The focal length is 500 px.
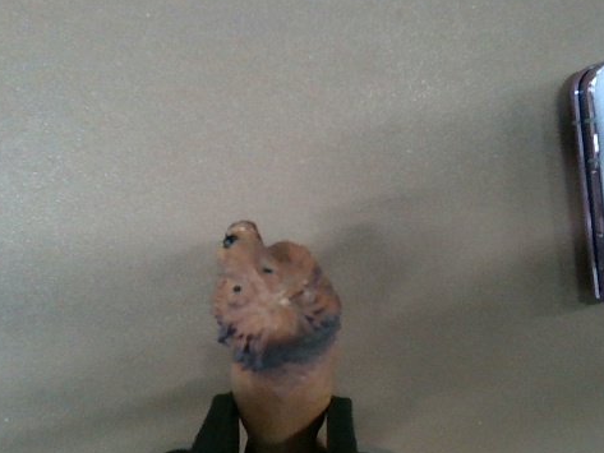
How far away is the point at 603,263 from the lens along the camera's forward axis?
173 mm

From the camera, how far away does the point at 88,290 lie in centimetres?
18.0

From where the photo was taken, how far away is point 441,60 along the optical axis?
17.5 centimetres

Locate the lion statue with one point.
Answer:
[276, 332]

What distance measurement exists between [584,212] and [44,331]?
0.671 ft

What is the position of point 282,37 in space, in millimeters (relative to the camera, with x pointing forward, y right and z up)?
(172, -6, 64)

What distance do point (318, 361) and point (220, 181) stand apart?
79mm

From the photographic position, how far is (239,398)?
0.139 m

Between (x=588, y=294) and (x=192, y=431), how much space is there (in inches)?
6.40

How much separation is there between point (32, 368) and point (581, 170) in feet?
0.702

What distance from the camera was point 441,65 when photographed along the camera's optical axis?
0.175m

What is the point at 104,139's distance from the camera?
0.174 meters

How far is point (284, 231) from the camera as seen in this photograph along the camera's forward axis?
7.08 inches

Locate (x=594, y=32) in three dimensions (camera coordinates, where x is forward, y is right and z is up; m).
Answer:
(0.175, 0.103, 0.068)

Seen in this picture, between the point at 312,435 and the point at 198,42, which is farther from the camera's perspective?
the point at 198,42

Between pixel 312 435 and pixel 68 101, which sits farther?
pixel 68 101

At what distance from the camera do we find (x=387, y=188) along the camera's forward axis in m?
0.179
